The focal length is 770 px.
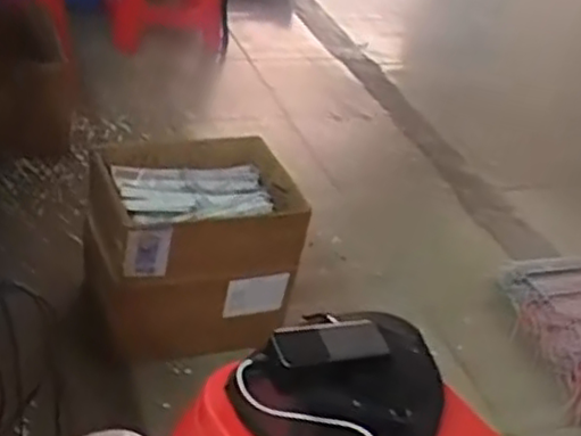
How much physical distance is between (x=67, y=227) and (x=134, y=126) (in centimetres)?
52.4

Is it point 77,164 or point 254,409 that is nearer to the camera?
point 254,409

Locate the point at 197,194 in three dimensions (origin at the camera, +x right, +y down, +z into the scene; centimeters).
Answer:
(-17.8, -4.6, 145.3)

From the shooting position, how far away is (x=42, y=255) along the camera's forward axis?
167.8 centimetres

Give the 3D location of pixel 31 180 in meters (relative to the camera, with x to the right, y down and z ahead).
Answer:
(-0.646, -0.095, 1.859)

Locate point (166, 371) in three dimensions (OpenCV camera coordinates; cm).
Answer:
(-23.4, 29.1, 143.0)

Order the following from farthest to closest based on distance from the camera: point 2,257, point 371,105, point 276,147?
1. point 371,105
2. point 276,147
3. point 2,257

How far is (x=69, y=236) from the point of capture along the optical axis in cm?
171.3

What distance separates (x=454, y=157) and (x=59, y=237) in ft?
3.631

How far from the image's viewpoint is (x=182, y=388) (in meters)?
1.396

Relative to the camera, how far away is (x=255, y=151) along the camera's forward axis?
4.951 ft

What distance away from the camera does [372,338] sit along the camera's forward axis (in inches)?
35.36

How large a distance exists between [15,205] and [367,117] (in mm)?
1229

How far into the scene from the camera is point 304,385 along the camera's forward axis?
845 mm

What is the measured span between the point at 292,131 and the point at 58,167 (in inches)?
27.34

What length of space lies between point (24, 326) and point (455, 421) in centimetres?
48.5

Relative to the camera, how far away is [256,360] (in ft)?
2.781

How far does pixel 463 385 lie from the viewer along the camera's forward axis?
5.554ft

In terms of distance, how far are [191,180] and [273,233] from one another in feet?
0.822

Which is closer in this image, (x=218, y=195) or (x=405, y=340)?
(x=405, y=340)

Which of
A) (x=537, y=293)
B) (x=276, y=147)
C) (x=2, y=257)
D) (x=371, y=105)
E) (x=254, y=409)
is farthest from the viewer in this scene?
(x=371, y=105)

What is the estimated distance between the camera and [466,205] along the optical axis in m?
2.223
